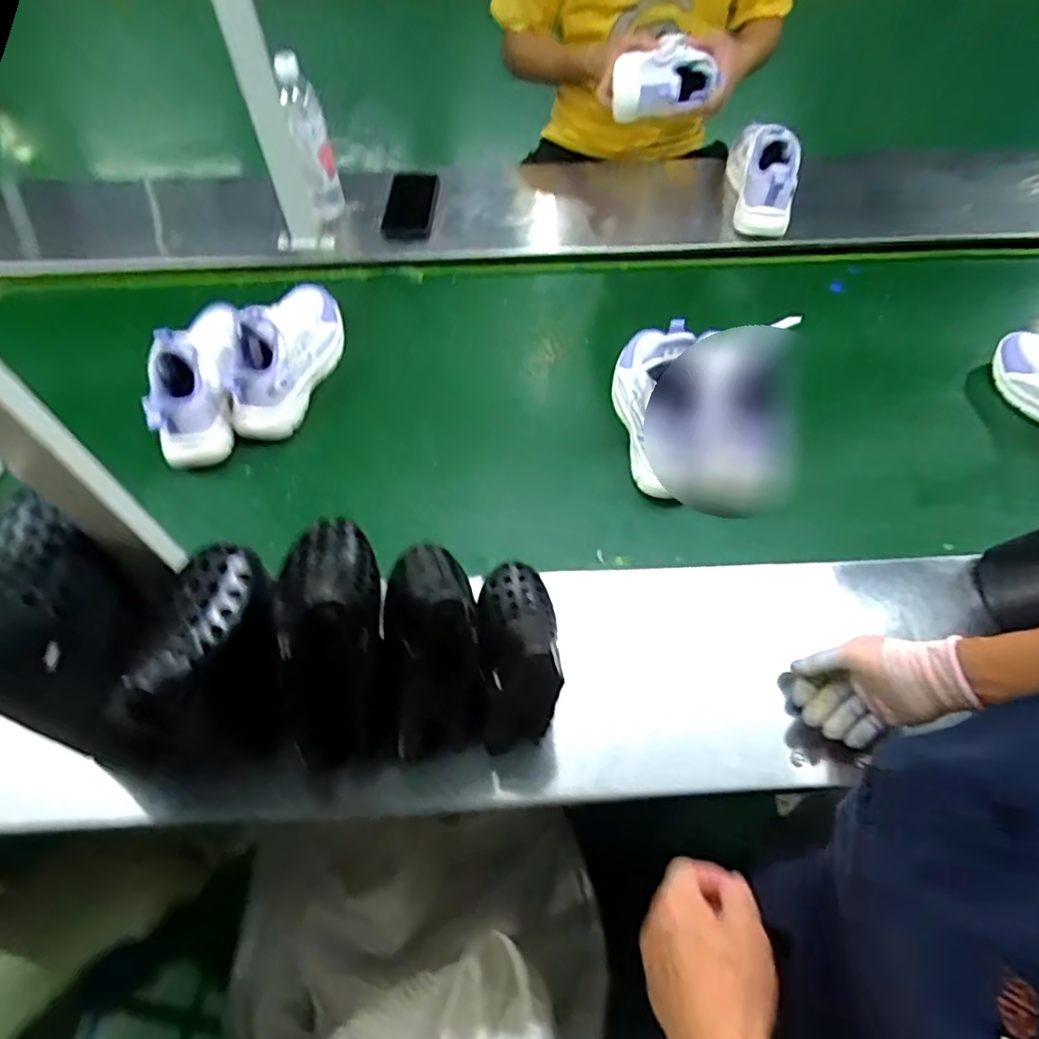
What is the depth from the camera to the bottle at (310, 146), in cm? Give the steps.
Opposite edges: (282, 49), (338, 218)
Physical span across the line of sight ≈ 26.9 cm
Span in the image = √((338 − 282)² + (218 − 49)²) = 178 px
Focal length ≈ 630 px
Depth = focal length × physical span / span in the image = 630 × 26.9 / 178 = 95.2 cm
